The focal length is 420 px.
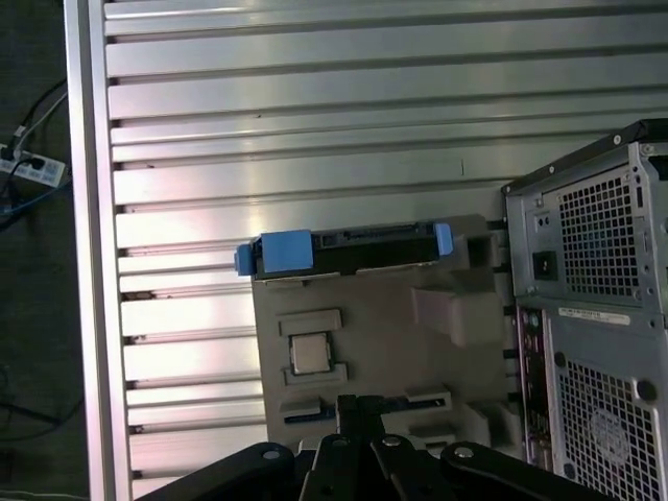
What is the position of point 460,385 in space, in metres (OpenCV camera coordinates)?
(0.116, 0.117, 0.370)

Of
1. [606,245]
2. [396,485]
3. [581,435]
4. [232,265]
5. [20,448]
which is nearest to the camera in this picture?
[396,485]

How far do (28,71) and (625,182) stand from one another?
1.547m

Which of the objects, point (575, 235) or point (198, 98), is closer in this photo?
point (575, 235)

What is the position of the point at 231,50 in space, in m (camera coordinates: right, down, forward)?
(-0.094, -0.192, 0.387)

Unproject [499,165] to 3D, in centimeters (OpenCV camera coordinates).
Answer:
(15.8, -8.4, 38.7)

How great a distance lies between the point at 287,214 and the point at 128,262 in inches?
5.94

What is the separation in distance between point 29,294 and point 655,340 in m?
1.431

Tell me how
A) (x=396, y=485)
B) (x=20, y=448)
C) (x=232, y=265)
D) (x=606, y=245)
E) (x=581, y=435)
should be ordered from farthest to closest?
(x=20, y=448)
(x=232, y=265)
(x=581, y=435)
(x=606, y=245)
(x=396, y=485)

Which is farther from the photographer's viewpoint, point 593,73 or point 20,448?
point 20,448

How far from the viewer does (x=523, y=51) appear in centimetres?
39.3

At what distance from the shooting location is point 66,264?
119.8 centimetres

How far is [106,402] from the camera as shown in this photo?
37.2 cm

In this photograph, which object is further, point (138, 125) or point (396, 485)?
point (138, 125)

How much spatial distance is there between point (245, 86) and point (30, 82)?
1.226 metres

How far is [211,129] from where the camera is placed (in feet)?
1.259

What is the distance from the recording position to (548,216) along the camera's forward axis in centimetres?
33.7

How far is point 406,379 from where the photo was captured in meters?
0.368

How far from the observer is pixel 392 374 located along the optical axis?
1.208ft

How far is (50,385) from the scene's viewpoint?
1181 millimetres

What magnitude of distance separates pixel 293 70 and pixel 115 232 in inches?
8.84

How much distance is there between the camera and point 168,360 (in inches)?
14.68

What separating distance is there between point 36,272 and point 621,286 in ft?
4.597
